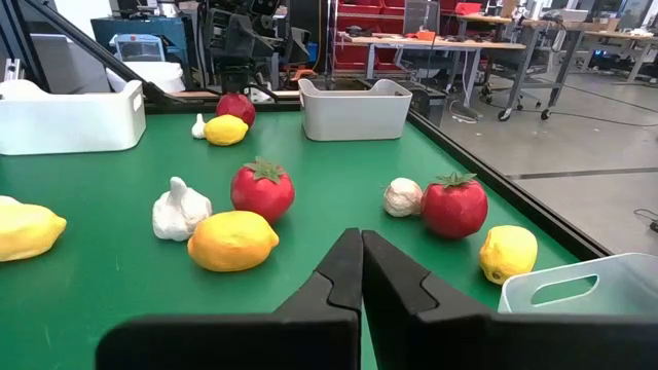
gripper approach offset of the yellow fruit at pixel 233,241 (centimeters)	15.7
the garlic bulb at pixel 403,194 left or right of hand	right
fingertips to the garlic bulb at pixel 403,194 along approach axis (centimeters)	25.6
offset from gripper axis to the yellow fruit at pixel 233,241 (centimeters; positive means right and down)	(-9.3, 8.9)
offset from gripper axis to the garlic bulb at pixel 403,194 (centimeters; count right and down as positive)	(7.3, 8.6)
